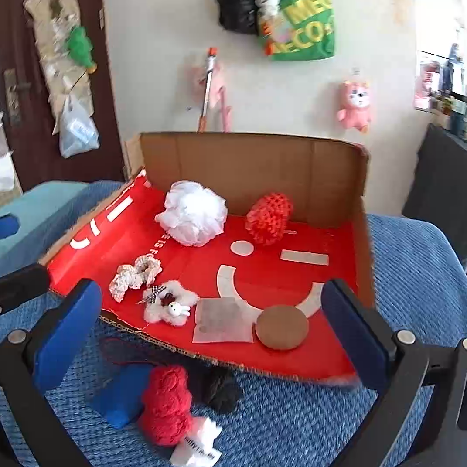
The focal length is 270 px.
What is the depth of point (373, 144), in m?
1.151
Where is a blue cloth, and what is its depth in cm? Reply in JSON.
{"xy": [283, 423], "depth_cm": 16.1}
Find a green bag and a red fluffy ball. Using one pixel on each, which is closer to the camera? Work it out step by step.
Green bag: pixel (302, 33), depth ≈ 89.9 cm
Red fluffy ball: pixel (269, 216), depth ≈ 34.6 cm
Compare the depths: 34.6 < 89.9
Answer: red fluffy ball
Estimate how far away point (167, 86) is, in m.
1.394
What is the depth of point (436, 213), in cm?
86.4
